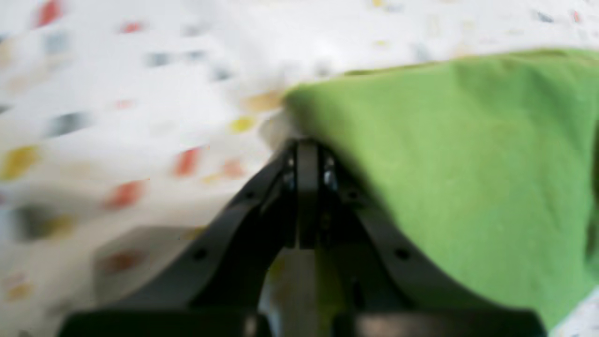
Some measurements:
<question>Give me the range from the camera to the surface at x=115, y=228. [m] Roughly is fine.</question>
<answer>~0.10 m</answer>
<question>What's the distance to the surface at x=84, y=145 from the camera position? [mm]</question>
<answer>~102 mm</answer>
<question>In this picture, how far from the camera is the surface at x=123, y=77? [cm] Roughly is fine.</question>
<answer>~11 cm</answer>
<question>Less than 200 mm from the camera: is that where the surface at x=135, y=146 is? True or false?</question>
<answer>True</answer>
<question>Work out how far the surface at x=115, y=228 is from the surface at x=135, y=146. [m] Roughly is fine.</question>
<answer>~0.03 m</answer>
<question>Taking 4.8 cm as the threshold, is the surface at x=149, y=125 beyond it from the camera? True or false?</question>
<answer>True</answer>
